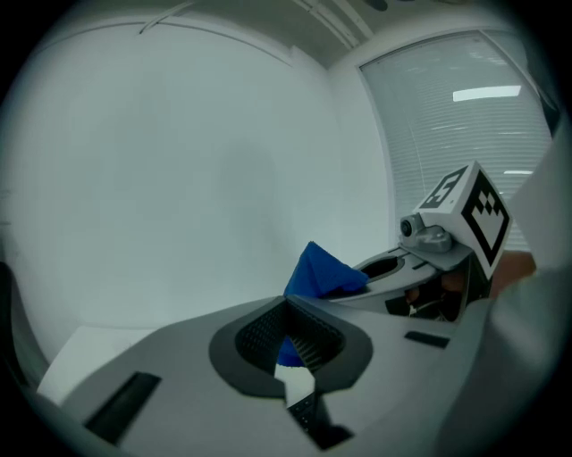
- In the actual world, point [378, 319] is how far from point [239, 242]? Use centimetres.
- 41.9 centimetres.
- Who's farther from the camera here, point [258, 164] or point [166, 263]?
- Point [258, 164].
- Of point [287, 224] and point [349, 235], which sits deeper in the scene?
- Point [349, 235].
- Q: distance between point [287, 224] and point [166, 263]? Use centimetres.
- 42.7 centimetres.
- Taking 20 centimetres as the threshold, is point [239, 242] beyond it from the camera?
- Yes.
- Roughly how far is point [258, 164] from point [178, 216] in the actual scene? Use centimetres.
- 31.6 centimetres.
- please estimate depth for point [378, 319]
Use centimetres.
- 5.4 centimetres.
